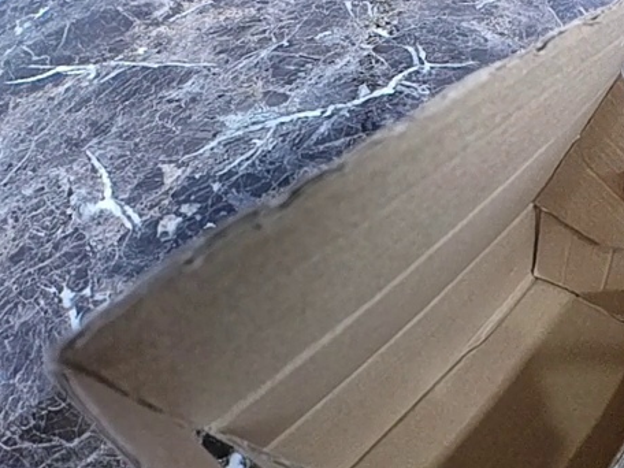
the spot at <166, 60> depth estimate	31 cm
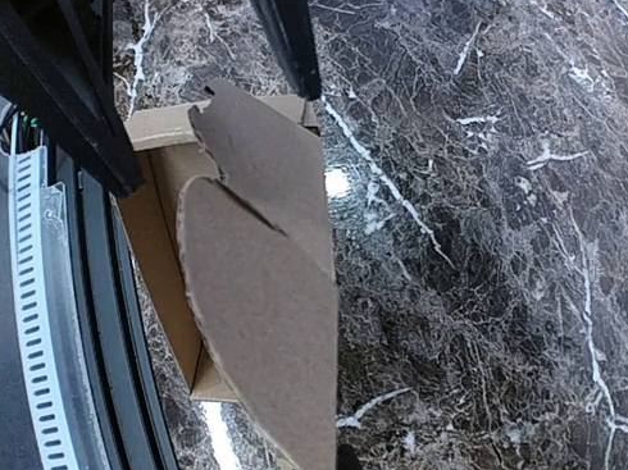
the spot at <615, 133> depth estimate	35 cm
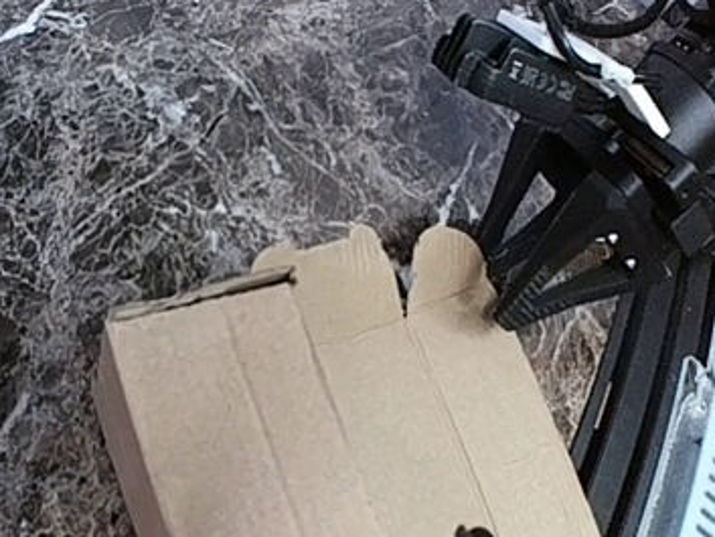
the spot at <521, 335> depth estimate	34 cm
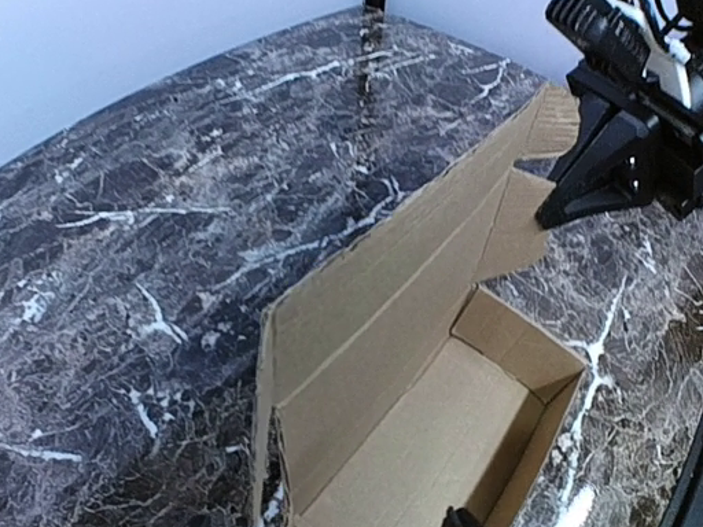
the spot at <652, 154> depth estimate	22 cm
